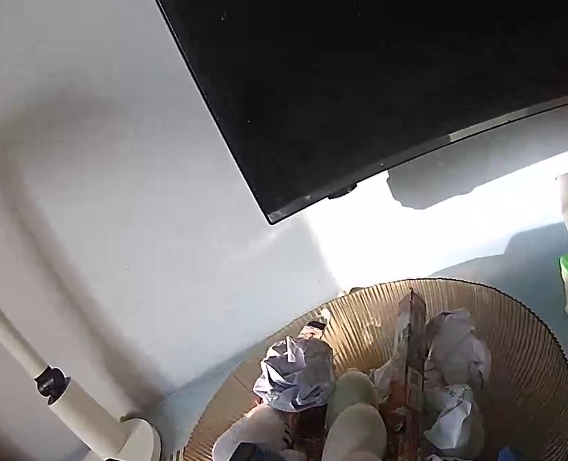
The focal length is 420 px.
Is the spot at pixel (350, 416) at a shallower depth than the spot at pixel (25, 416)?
Yes

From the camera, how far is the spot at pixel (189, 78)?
About 15.6 inches

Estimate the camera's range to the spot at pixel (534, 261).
About 15.6 inches

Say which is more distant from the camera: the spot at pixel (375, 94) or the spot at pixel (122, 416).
The spot at pixel (122, 416)

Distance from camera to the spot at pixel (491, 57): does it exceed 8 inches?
Yes

